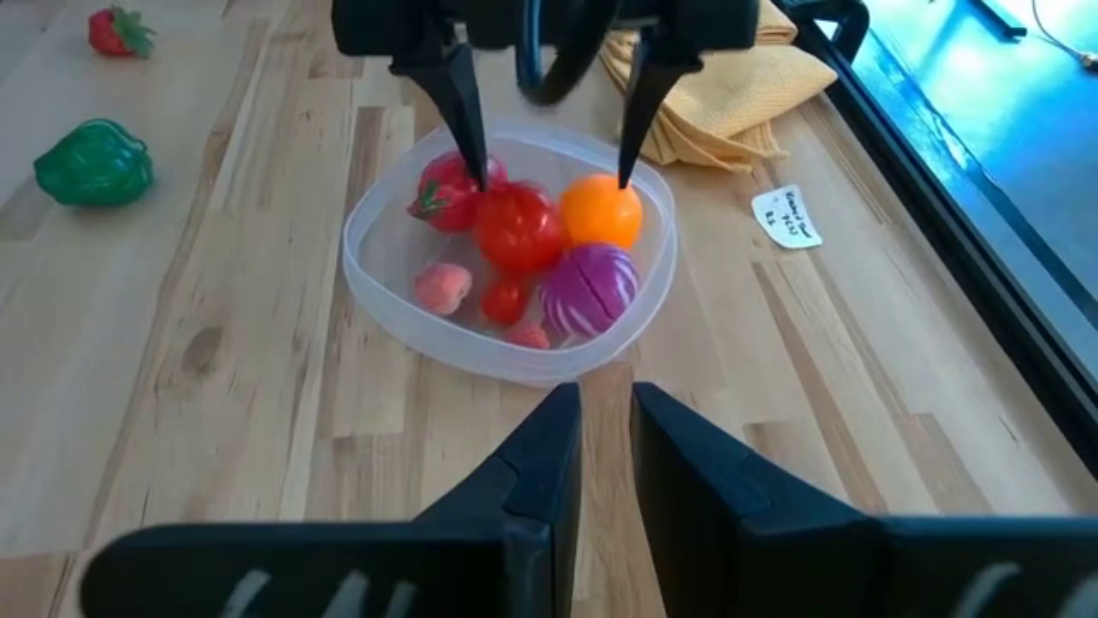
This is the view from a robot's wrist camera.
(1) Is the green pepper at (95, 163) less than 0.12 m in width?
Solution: yep
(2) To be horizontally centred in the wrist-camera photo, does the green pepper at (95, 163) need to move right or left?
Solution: right
